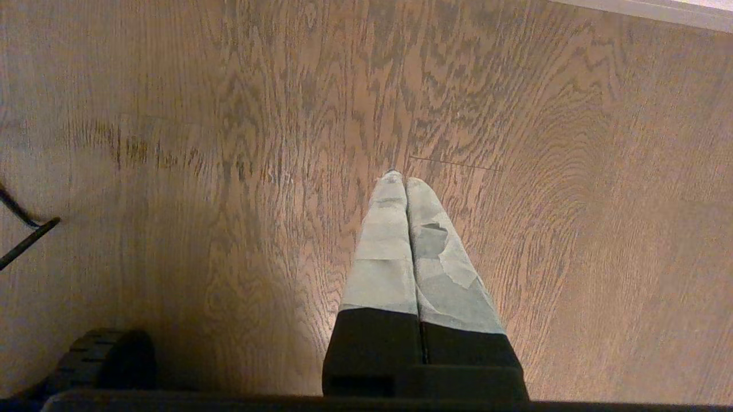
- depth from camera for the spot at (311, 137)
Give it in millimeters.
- Roughly 505 millimeters
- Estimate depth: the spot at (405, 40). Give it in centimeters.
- Roughly 47.9 centimeters
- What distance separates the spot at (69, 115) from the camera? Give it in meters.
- Roughly 0.492 meters
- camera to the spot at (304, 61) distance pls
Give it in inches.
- Roughly 19.0 inches
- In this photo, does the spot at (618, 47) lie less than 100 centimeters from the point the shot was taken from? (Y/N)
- Y
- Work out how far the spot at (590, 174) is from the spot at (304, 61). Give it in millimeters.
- Roughly 433 millimeters
